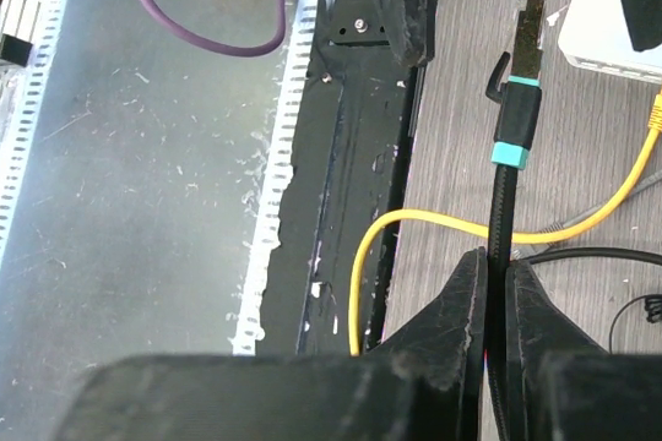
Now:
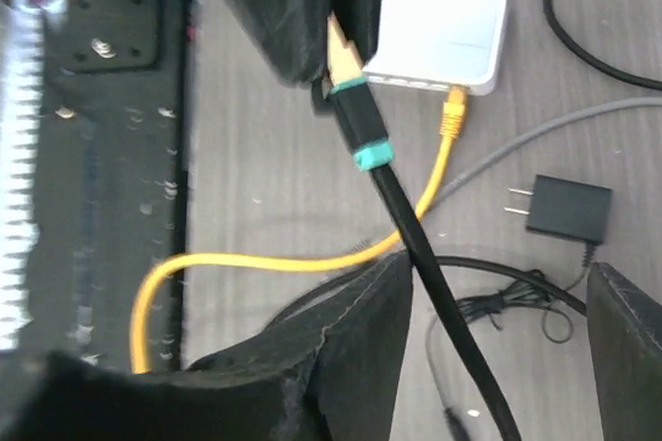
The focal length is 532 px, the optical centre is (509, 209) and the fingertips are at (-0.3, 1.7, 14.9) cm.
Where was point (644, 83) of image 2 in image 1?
out of view
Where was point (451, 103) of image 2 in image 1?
out of view
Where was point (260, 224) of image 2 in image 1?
[465, 192]
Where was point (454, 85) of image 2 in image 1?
out of view
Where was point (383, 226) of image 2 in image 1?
[576, 210]
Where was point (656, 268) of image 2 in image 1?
out of view
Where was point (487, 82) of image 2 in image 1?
out of view
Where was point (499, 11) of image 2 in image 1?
out of view
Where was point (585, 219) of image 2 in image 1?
out of view
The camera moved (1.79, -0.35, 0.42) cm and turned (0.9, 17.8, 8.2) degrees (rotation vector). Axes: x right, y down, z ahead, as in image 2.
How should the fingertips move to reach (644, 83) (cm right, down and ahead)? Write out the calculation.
In image 1: out of view, so can't triangulate
Estimated depth ≈ 35.0 cm
Right of the camera = (x - centre x) · depth / focal length = (644 - 509) · 35.0 / 532 = 8.9 cm
Down from the camera = (y - centre y) · depth / focal length = (83 - 209) · 35.0 / 532 = -8.3 cm
From the fingertips = (right, down, depth) - fingertips = (8.9, -8.3, 35.0) - (-0.3, 1.7, 14.9) = (9.2, -10.0, 20.1) cm
Would closing now pinch that exact spot? no
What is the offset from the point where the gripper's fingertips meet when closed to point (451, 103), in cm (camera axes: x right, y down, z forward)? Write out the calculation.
In image 1: out of view, so can't triangulate
Estimated depth ≈ 35.0 cm
Right of the camera = (x - centre x) · depth / focal length = (451 - 509) · 35.0 / 532 = -3.8 cm
Down from the camera = (y - centre y) · depth / focal length = (103 - 209) · 35.0 / 532 = -7.0 cm
From the fingertips = (right, down, depth) - fingertips = (-3.8, -7.0, 35.0) - (-0.3, 1.7, 14.9) = (-3.5, -8.7, 20.1) cm
Would closing now pinch that exact spot? no
